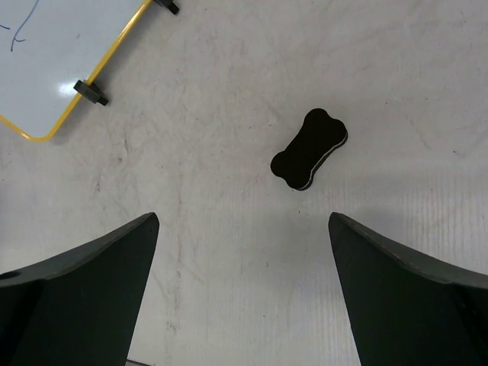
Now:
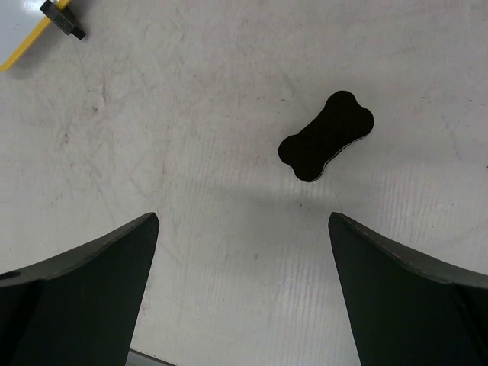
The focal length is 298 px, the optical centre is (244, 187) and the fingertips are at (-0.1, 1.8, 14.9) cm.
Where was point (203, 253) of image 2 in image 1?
[220, 269]
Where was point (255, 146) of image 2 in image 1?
[253, 168]
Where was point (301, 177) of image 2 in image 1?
[293, 186]
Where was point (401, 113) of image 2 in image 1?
[370, 119]
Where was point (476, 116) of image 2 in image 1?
[435, 110]
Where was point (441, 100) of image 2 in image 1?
[402, 102]
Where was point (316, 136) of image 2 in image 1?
[300, 149]
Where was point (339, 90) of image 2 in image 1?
[313, 108]
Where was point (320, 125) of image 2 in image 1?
[302, 139]
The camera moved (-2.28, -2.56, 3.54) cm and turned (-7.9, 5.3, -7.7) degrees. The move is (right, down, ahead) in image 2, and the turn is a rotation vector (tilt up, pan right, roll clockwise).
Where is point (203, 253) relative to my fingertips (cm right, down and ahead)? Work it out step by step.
Same point in image 1: (220, 269)
Lens distortion: small
Without the rotation = (220, 269) rotated by (7.9, -5.3, 7.7) degrees = (185, 221)
Shift in y = 221 - 253 = -32 px
Pixels from centre = 221 - 187 = 34 px
Depth = (focal length * move down - pixels from centre * move ahead) / shift = (298 * (-2.56) - 34 * 3.54) / (-32) = (-762.88 - 120.36) / (-32) = -883.24 / (-32) = 27.6 cm
Right of the camera = (x - centre x) * depth / focal length = (203 - 244) * 27.6 / 298 = -3.8 cm
Down from the camera = (y - centre y) * depth / focal length = (253 - 187) * 27.6 / 298 = 6.1 cm
From the fingertips = (right, down, depth) - fingertips = (-3.8, 6.1, 27.6) - (-0.1, 1.8, 14.9) = (-3.7, 4.3, 12.7) cm
Between the fingers? no
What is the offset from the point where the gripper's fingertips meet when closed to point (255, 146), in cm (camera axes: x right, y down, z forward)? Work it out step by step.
Same point in image 1: (253, 168)
Lens distortion: small
Without the rotation = (253, 168) rotated by (7.9, -5.3, 7.7) degrees = (231, 126)
Shift in x = 231 - 255 = -24 px
Pixels from centre = 231 - 244 = -13 px
Depth = (focal length * move right - pixels from centre * move ahead) / shift = (298 * (-2.28) - (-13) * 3.54) / (-24) = (-679.44 - (-46.02)) / (-24) = -633.42 / (-24) = 26.4 cm
Right of the camera = (x - centre x) * depth / focal length = (255 - 244) * 26.4 / 298 = 1.0 cm
Down from the camera = (y - centre y) * depth / focal length = (146 - 187) * 26.4 / 298 = -3.6 cm
From the fingertips = (right, down, depth) - fingertips = (1.0, -3.6, 26.4) - (-0.1, 1.8, 14.9) = (1.1, -5.4, 11.5) cm
Between the fingers? no
